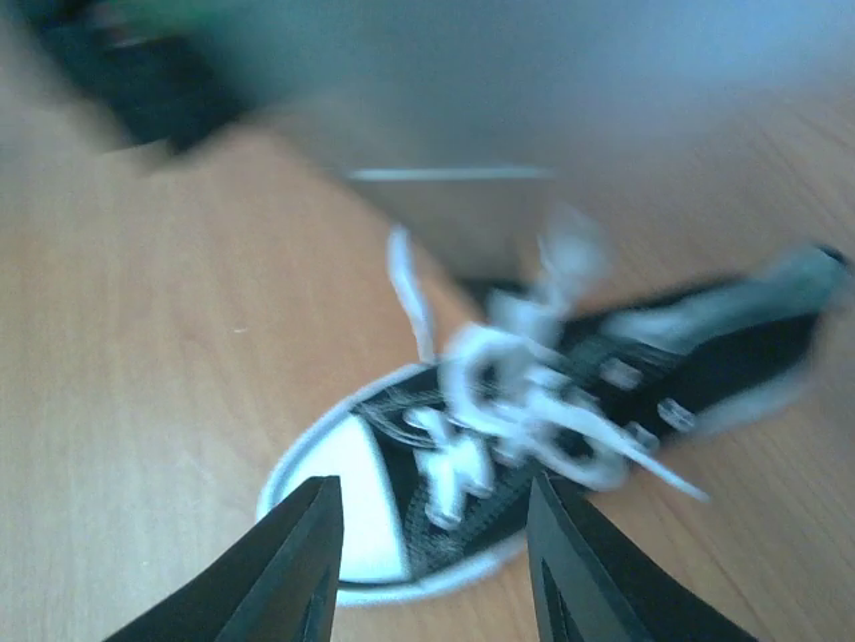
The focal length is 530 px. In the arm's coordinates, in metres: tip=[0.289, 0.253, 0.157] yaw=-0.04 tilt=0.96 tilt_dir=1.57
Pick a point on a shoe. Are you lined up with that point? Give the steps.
Shoe: at (437, 448)
Spot straight below the gripper: (450, 561)
Error right in the picture ≈ -0.006 m
Error up in the picture ≈ 0.040 m
Picture right, in the arm's axes = (cos(yaw), sin(yaw)) = (cos(-0.04), sin(-0.04)) = (0.999, -0.040)
Picture up, in the arm's axes = (-sin(yaw), cos(yaw)) = (0.040, 0.999)
Move = error right × picture right + error up × picture up = -0.006 × (0.999, -0.040) + 0.040 × (0.040, 0.999) = (-0.004, 0.040) m
Goal = tip + move = (0.289, 0.253) + (-0.004, 0.040) = (0.285, 0.293) m
Length of the move = √((-0.004)² + 0.040²) = 0.040 m
Lined up (within 0.02 m)? 0.040 ≥ 0.02, so no
